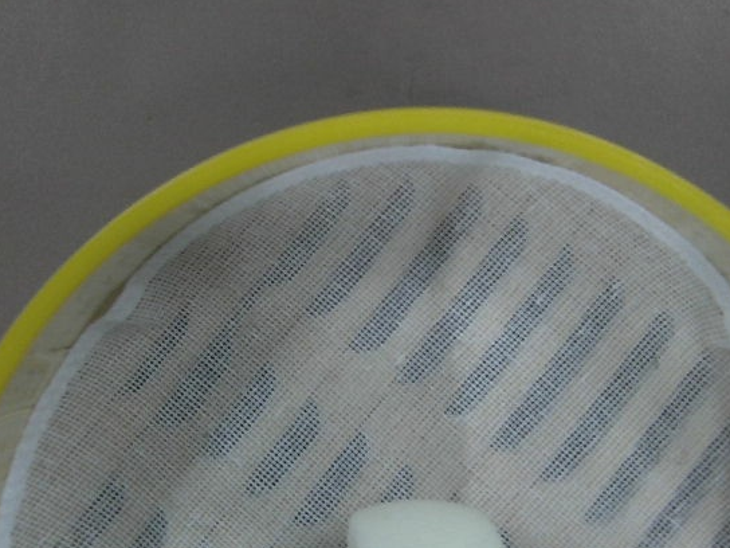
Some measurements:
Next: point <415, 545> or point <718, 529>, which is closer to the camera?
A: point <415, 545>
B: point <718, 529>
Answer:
A
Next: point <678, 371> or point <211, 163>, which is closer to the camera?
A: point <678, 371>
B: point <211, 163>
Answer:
B
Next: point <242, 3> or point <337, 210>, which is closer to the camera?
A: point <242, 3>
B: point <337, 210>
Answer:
B
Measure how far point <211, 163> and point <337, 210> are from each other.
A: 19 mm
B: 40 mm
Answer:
B
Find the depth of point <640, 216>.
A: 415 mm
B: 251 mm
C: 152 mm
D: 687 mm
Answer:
C
